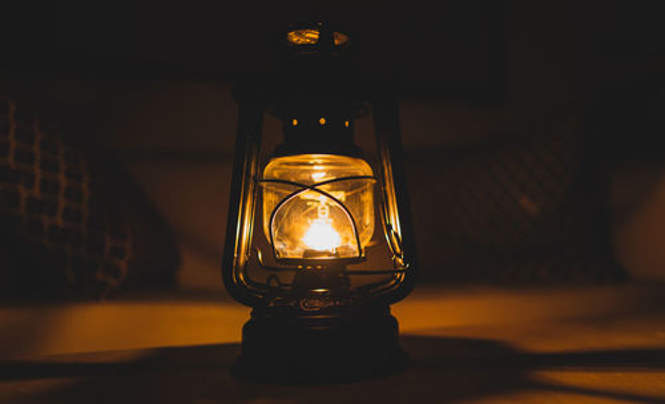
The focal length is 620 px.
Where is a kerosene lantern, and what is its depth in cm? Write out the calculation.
Location: (318, 219)
Edge pixels: (315, 25), (323, 382)
Span in pixels = √((323 − 315)² + (382 − 25)²) = 357 px
True span ≈ 26.5 cm
Distance = focal length × true span / span in pixels = 620 × 26.5 / 357 = 46.0 cm
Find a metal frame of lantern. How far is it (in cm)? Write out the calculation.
Location: (318, 316)
Edge pixels: (315, 27), (321, 380)
Span in pixels = √((321 − 315)² + (380 − 27)²) = 353 px
True span ≈ 25.2 cm
Distance = focal length × true span / span in pixels = 620 × 25.2 / 353 = 44.3 cm
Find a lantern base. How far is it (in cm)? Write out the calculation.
Location: (319, 347)
Edge pixels: (242, 351), (398, 344)
Span in pixels = √((398 − 242)² + (351 − 344)²) = 156 px
True span ≈ 10.8 cm
Distance = focal length × true span / span in pixels = 620 × 10.8 / 156 = 42.9 cm
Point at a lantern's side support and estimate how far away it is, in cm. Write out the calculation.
Location: (244, 202)
Edge pixels: (238, 301), (249, 96)
Span in pixels = √((249 − 238)² + (301 − 96)²) = 205 px
True span ≈ 14.9 cm
Distance = focal length × true span / span in pixels = 620 × 14.9 / 205 = 45.1 cm
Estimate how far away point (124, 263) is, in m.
0.628
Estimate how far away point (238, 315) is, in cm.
57.8
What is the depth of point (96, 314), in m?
0.557
